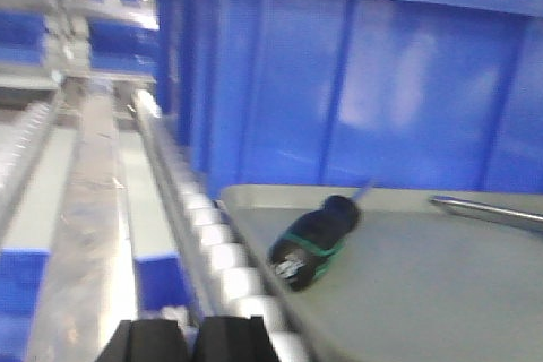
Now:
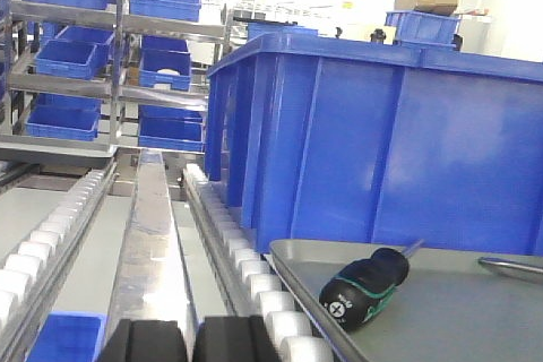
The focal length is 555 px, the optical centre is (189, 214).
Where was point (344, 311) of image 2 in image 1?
[294, 271]
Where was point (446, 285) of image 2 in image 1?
[396, 226]
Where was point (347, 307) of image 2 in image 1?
[298, 266]
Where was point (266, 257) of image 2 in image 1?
[218, 203]
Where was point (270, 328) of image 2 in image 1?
[220, 286]
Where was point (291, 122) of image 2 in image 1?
[240, 59]
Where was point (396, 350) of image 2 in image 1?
[345, 306]
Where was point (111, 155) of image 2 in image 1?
[56, 85]
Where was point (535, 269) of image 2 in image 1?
[484, 205]
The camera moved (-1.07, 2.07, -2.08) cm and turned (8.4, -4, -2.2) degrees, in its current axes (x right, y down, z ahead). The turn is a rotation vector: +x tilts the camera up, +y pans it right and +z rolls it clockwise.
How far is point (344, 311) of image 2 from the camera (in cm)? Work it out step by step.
Match in image 1: (294, 271)
Lens distortion: small
Corrected for the turn = (294, 271) rotated by (-8.4, 4, 2.2) degrees = (334, 362)
Parallax in y = 362 − 311 = 51 px
Pixels from centre = 362 − 214 = 148 px
Depth = (focal length × move down − pixels from centre × move ahead) ÷ parallax = (555 × 2.07 − 148 × (-2.08)) ÷ 51 = (1148.85 − (-307.84)) ÷ 51 = 1456.69 ÷ 51 = 28.6 cm
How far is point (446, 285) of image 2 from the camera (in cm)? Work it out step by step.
Match in image 1: (396, 226)
Lens distortion: small
Corrected for the turn = (396, 226) rotated by (-8.4, 4, 2.2) degrees = (443, 319)
Parallax in y = 319 − 285 = 34 px
Pixels from centre = 319 − 214 = 105 px
Depth = (focal length × move down − pixels from centre × move ahead) ÷ parallax = (555 × 2.07 − 105 × (-2.08)) ÷ 34 = (1148.85 − (-218.4)) ÷ 34 = 1367.25 ÷ 34 = 40.2 cm
